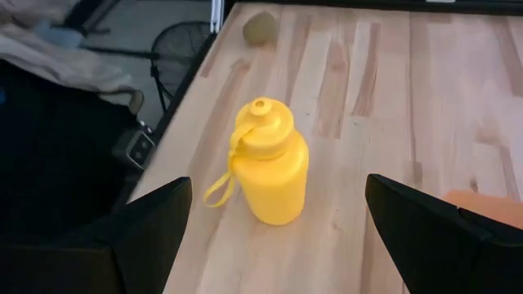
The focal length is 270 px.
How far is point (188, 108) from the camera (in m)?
0.457
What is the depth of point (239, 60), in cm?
50.7
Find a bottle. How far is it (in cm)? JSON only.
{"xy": [267, 162], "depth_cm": 21.6}
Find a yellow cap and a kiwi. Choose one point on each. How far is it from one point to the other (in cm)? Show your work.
Yellow cap: pixel (265, 113), depth ≈ 18.9 cm
Kiwi: pixel (260, 28), depth ≈ 49.8 cm
Difference in the image plane ≈ 19.7 cm
Depth difference = 49.8 - 18.9 = 30.9 cm
Straight-line distance = sqrt(difference in the image plane^2 + depth difference^2) = sqrt(19.7^2 + 30.9^2) = 36.6 cm
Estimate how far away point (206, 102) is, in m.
0.459
